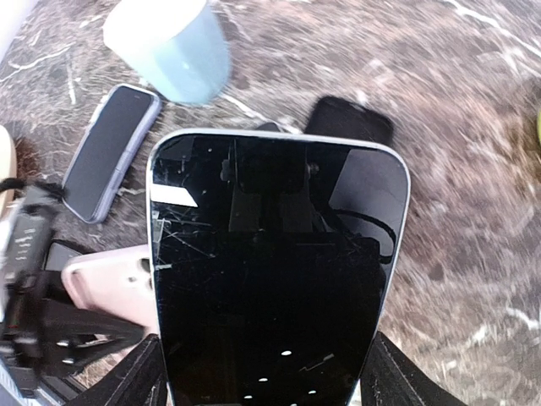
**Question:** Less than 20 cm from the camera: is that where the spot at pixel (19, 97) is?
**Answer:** No.

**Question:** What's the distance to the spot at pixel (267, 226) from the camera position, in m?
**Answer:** Roughly 0.080 m.

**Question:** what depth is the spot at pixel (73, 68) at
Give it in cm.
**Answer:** Roughly 32.6 cm.

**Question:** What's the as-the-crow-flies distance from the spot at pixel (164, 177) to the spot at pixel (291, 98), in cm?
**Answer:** Roughly 20.9 cm.

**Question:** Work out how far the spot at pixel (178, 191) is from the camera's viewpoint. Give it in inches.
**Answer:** Roughly 3.0 in.

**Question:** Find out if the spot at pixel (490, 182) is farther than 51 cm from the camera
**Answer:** No.

